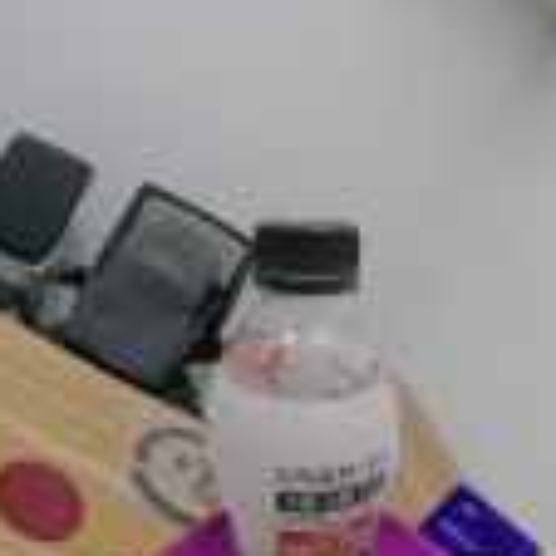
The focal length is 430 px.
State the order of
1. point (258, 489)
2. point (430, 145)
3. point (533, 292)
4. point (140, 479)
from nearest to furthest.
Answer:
1. point (258, 489)
2. point (140, 479)
3. point (533, 292)
4. point (430, 145)

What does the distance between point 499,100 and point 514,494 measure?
154.0 centimetres

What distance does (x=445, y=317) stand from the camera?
1389mm

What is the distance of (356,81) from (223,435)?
1.648 m

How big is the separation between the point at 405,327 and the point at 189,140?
41.78 inches

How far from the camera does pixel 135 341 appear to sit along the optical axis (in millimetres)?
1051

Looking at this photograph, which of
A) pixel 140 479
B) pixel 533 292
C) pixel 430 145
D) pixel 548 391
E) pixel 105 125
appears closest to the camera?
pixel 140 479

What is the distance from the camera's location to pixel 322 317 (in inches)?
3.88

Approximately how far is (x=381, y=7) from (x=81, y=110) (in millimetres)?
1217

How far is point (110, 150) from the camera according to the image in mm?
1490

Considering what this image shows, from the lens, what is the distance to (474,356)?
116.9 cm

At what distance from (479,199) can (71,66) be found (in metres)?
1.673

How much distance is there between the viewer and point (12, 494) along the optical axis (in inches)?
11.08

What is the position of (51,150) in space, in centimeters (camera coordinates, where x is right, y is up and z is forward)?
(-75.2, 45.3, 125.2)

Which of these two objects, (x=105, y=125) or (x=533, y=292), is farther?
(x=105, y=125)

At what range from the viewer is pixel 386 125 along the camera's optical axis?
1.556 metres

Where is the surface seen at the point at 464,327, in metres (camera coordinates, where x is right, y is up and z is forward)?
(0.593, -0.143, 1.273)

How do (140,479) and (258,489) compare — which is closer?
(258,489)

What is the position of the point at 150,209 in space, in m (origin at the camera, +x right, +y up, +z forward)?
(-0.378, 0.212, 1.233)

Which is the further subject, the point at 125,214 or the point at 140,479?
the point at 125,214

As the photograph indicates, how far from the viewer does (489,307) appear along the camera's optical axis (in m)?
1.216

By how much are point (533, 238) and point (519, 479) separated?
745 mm

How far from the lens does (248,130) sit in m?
1.523
